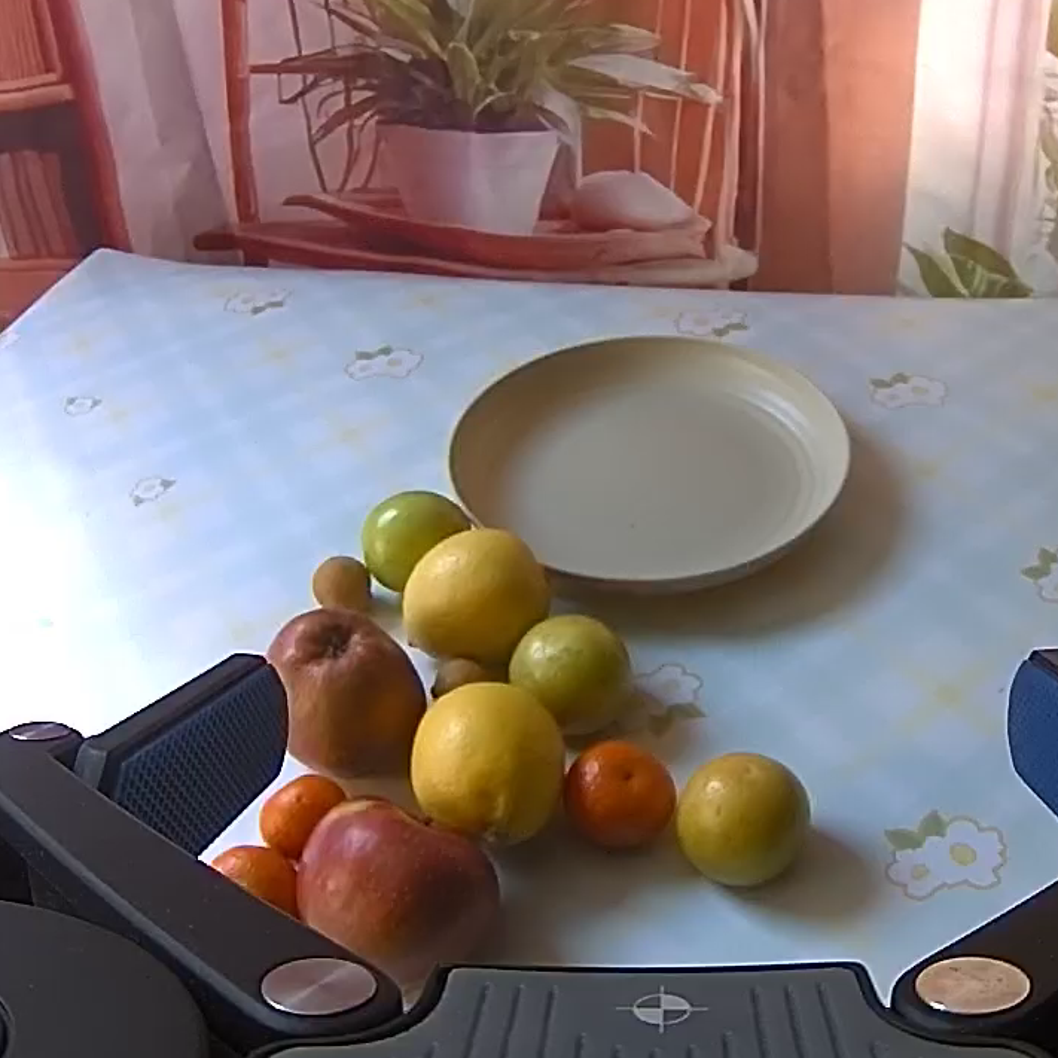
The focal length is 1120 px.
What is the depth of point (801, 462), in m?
0.554
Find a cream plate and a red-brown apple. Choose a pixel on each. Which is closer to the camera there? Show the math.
Cream plate: pixel (653, 459), depth ≈ 56.5 cm
Red-brown apple: pixel (356, 700), depth ≈ 38.4 cm
Comparison: 38.4 < 56.5
Answer: red-brown apple
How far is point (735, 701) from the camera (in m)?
0.439
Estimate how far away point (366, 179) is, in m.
0.838
